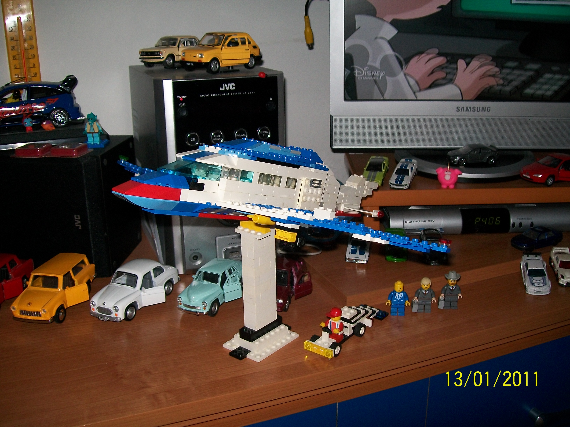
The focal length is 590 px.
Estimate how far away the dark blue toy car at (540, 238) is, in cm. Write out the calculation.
Edges: (511, 245), (561, 232)
Physical size: about 7.4 cm
Apparent size = sqrt((561 - 511)^2 + (245 - 232)^2) = 52 px
Depth = focal length * physical size / apparent size = 590 * 7.4 / 52 = 84.0 cm
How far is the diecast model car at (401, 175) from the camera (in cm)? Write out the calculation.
Edges: (411, 158), (396, 188)
Physical size: about 4.9 cm
Apparent size = sqrt((411 - 396)^2 + (188 - 158)^2) = 34 px
Depth = focal length * physical size / apparent size = 590 * 4.9 / 34 = 85.0 cm
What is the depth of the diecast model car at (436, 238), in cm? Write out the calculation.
Edges: (430, 228), (437, 265)
Physical size: about 5.2 cm
Apparent size = sqrt((437 - 430)^2 + (265 - 228)^2) = 38 px
Depth = focal length * physical size / apparent size = 590 * 5.2 / 38 = 80.7 cm
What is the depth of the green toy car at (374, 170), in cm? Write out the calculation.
Edges: (381, 156), (371, 181)
Physical size: about 4.1 cm
Apparent size = sqrt((381 - 371)^2 + (181 - 156)^2) = 27 px
Depth = focal length * physical size / apparent size = 590 * 4.1 / 27 = 89.6 cm
